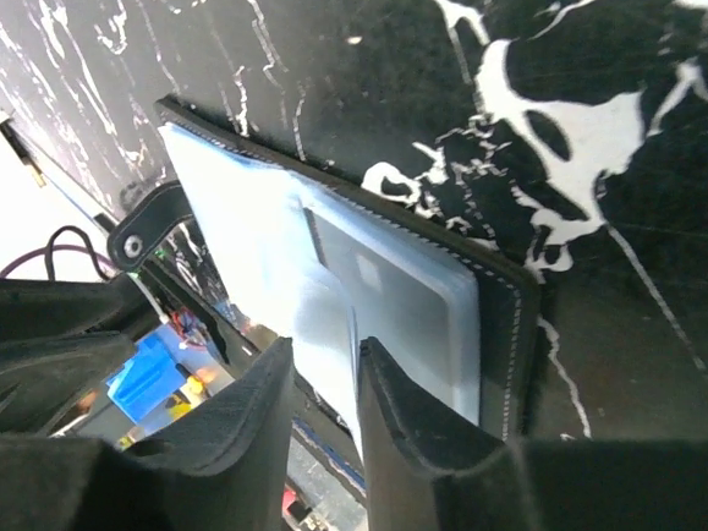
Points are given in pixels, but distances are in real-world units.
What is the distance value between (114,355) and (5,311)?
42mm

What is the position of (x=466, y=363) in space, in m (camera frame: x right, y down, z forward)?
(0.028, 0.025, 0.134)

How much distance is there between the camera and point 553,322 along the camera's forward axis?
0.114 m

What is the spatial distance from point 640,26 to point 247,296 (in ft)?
0.625

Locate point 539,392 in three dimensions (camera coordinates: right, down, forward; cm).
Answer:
(4.7, 3.2, 13.5)

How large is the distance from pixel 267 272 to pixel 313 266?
0.130ft

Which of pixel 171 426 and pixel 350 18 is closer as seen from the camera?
pixel 171 426

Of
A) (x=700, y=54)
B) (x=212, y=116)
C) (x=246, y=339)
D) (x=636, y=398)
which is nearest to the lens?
(x=700, y=54)

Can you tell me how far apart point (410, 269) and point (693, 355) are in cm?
5.7

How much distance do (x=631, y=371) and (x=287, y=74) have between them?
0.329 feet

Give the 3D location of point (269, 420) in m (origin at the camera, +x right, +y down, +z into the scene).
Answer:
(-0.017, 0.030, 0.103)

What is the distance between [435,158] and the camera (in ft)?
0.358

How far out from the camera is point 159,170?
0.258 meters

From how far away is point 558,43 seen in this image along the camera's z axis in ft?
0.250

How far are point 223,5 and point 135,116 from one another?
0.408 ft

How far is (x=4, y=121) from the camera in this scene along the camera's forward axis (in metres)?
0.606

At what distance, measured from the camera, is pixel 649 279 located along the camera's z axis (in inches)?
3.53

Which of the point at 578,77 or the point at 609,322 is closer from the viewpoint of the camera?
the point at 578,77

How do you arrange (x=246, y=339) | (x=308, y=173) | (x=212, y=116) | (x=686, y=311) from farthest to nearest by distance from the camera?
(x=246, y=339) > (x=212, y=116) > (x=308, y=173) > (x=686, y=311)

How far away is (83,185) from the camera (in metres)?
0.463

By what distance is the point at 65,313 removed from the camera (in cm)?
20.2

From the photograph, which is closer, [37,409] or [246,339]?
[37,409]

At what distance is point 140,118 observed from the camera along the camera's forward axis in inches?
9.08
